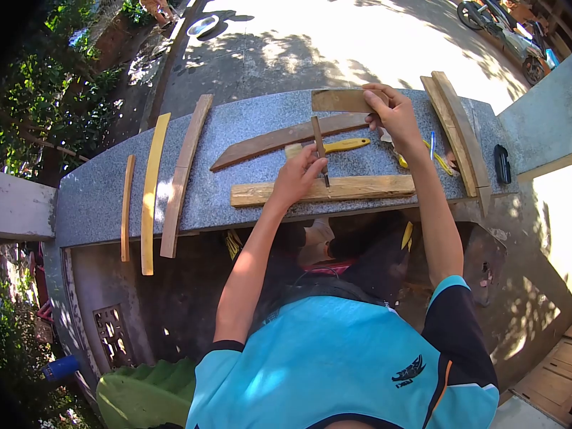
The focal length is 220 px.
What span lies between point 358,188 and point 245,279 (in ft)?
0.859

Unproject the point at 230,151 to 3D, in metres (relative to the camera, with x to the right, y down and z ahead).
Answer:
(-0.122, -0.138, 0.458)

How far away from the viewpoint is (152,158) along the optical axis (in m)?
0.499

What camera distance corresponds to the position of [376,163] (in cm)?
43.1

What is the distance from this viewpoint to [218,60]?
5.357 feet

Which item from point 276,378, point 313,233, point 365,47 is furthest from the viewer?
point 365,47

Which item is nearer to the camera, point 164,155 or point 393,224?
point 164,155

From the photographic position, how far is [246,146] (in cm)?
45.2

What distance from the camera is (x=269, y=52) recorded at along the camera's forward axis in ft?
5.130

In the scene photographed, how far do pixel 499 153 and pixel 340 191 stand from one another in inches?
21.36

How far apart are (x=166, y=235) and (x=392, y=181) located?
0.494 metres

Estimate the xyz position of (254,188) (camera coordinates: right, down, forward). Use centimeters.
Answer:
(-6.3, -5.2, 43.0)

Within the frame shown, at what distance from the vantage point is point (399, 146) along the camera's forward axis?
281mm

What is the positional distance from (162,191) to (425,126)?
26.33 inches

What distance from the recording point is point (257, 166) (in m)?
0.459

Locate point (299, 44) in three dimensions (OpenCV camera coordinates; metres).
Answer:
(0.092, -1.560, 1.571)

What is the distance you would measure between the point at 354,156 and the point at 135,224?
22.26 inches

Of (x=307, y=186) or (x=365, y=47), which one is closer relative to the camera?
(x=307, y=186)

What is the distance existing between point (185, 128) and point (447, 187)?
66.1 centimetres

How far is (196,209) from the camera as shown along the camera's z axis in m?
0.463

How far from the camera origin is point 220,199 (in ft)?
1.506

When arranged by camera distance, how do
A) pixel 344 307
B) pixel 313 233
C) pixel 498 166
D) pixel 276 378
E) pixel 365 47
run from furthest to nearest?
1. pixel 365 47
2. pixel 313 233
3. pixel 498 166
4. pixel 344 307
5. pixel 276 378

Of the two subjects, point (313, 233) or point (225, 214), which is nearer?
point (225, 214)
